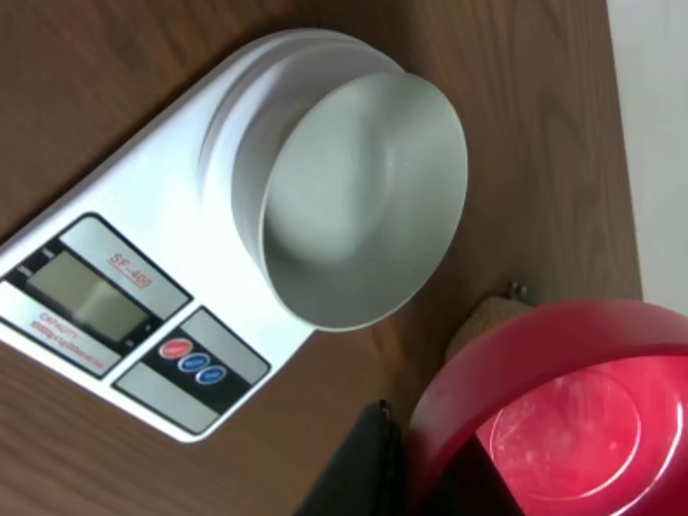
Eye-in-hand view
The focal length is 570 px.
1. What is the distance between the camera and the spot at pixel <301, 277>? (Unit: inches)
11.0
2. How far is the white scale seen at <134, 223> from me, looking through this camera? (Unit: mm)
252
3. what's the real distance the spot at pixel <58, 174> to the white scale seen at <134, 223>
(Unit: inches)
1.4
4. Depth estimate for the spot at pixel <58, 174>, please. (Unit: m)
0.247
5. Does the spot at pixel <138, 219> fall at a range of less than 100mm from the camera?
no
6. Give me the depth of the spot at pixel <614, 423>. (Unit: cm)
10.4
